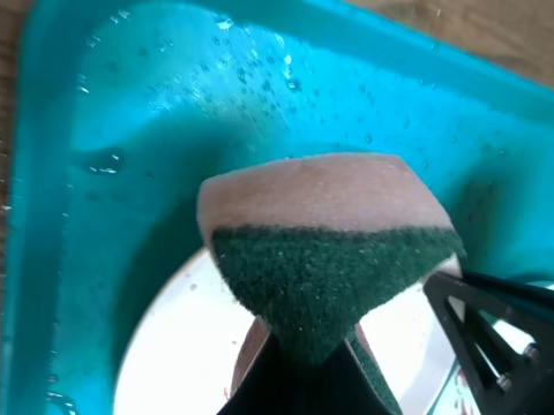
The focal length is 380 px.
Q: Of point (216,53) and the sponge at (319,248), which has the smaller depth?
A: The sponge at (319,248) is closer.
Q: Tell me which of point (65,133) and point (305,382) is more distant from the lens.
A: My answer is point (65,133).
Q: Along the viewing direction, how far away is point (46,189)?
A: 0.138 m from the camera.
Q: Could you check which is nearer to the camera, point (196,136) or point (195,389)?
A: Point (196,136).
Q: Give me the direct distance from the sponge at (319,248) to point (65,133).
A: Roughly 0.108 m.
Q: Estimate the distance that separates point (46,189) and point (216,53).
A: I'd say 0.080 m.
Q: How far is point (518,383) from where the picture was taken?
A: Roughly 0.165 m.
